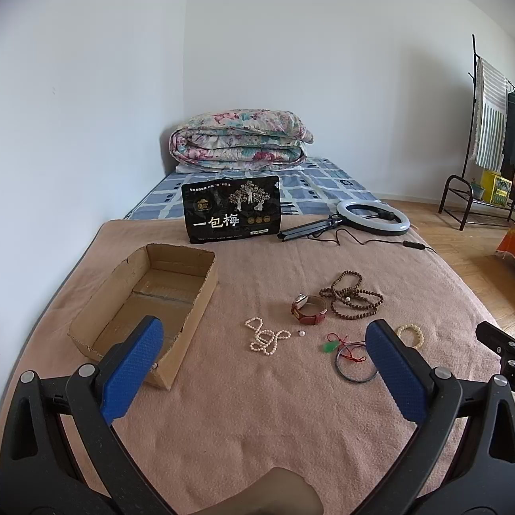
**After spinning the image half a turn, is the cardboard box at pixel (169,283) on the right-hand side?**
Yes.

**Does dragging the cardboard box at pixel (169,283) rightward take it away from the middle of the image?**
No.

